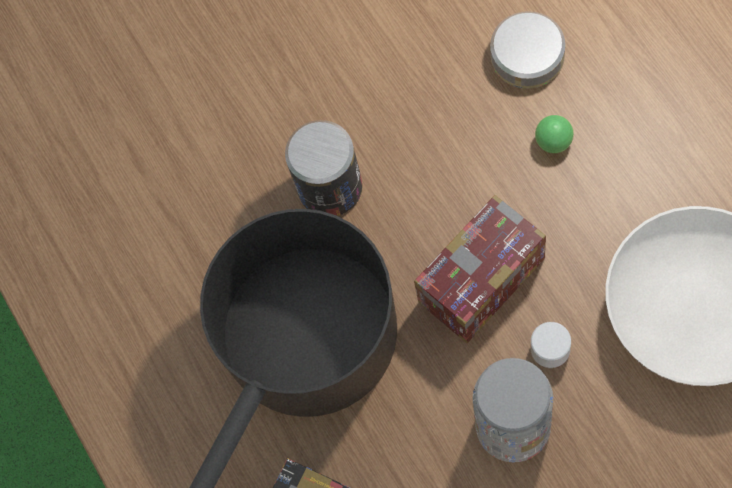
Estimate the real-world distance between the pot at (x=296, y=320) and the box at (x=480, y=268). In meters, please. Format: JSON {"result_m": 0.22}
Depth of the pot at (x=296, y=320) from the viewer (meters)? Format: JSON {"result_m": 1.69}
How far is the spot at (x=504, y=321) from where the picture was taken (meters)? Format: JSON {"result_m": 1.67}
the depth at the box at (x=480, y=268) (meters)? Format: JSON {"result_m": 1.62}
